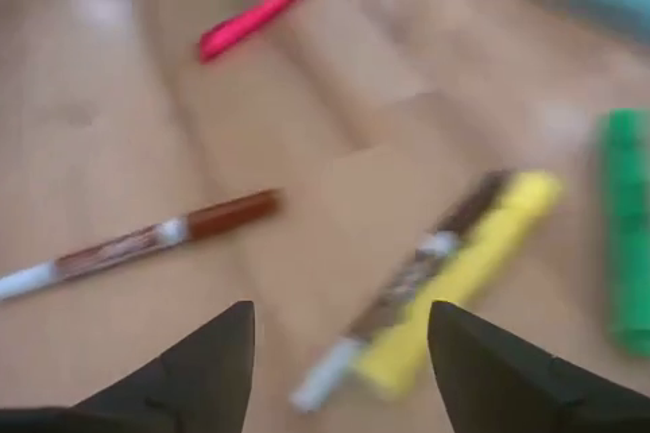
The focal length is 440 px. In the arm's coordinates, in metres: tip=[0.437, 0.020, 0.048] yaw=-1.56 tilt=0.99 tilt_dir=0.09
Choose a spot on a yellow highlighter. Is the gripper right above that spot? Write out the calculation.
Yellow highlighter: pixel (390, 363)
Where the gripper would land: (351, 394)
Gap right in the image ≈ 0.014 m
Gap up in the image ≈ 0.006 m
Image right, in the arm's axes = (cos(yaw), sin(yaw)) = (cos(-1.56), sin(-1.56)) = (0.011, -1.000)
Image up, in the arm's axes = (-sin(yaw), cos(yaw)) = (1.000, 0.011)
Move = gap right · image right + gap up · image up = 0.014 · (0.011, -1.000) + 0.006 · (1.000, 0.011) = (0.006, -0.014) m
Target = tip + move = (0.437, 0.020) + (0.006, -0.014) = (0.443, 0.006) m
Distance to move = √(0.006² + (-0.014)²) = 0.015 m
Lined up (within 0.02 m)? 0.015 < 0.02, so yes
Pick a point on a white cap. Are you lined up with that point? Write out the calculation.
White cap: pixel (35, 277)
Where the gripper would land: (351, 394)
Gap right in the image ≈ -0.134 m
Gap up in the image ≈ 0.050 m
Image right, in the arm's axes = (cos(yaw), sin(yaw)) = (cos(-1.56), sin(-1.56)) = (0.011, -1.000)
Image up, in the arm's axes = (-sin(yaw), cos(yaw)) = (1.000, 0.011)
Move = gap right · image right + gap up · image up = -0.134 · (0.011, -1.000) + 0.050 · (1.000, 0.011) = (0.049, 0.135) m
Target = tip + move = (0.437, 0.020) + (0.049, 0.135) = (0.486, 0.155) m
Distance to move = √(0.049² + 0.135²) = 0.144 m
Lined up (within 0.02 m)? 0.144 ≥ 0.02, so no
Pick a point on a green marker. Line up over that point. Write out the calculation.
Green marker: pixel (647, 332)
Where the gripper would land: (351, 394)
Gap right in the image ≈ 0.102 m
Gap up in the image ≈ 0.014 m
Image right, in the arm's axes = (cos(yaw), sin(yaw)) = (cos(-1.56), sin(-1.56)) = (0.011, -1.000)
Image up, in the arm's axes = (-sin(yaw), cos(yaw)) = (1.000, 0.011)
Move = gap right · image right + gap up · image up = 0.102 · (0.011, -1.000) + 0.014 · (1.000, 0.011) = (0.015, -0.102) m
Target = tip + move = (0.437, 0.020) + (0.015, -0.102) = (0.452, -0.082) m
Distance to move = √(0.015² + (-0.102)²) = 0.103 m
Lined up before the move (within 0.02 m)? 0.103 ≥ 0.02, so no
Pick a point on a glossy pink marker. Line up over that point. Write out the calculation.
Glossy pink marker: pixel (233, 29)
Where the gripper would land: (351, 394)
Gap right in the image ≈ -0.063 m
Gap up in the image ≈ 0.233 m
Image right, in the arm's axes = (cos(yaw), sin(yaw)) = (cos(-1.56), sin(-1.56)) = (0.011, -1.000)
Image up, in the arm's axes = (-sin(yaw), cos(yaw)) = (1.000, 0.011)
Move = gap right · image right + gap up · image up = -0.063 · (0.011, -1.000) + 0.233 · (1.000, 0.011) = (0.232, 0.066) m
Target = tip + move = (0.437, 0.020) + (0.232, 0.066) = (0.669, 0.086) m
Distance to move = √(0.232² + 0.066²) = 0.241 m
Lined up before the move (within 0.02 m)? 0.241 ≥ 0.02, so no
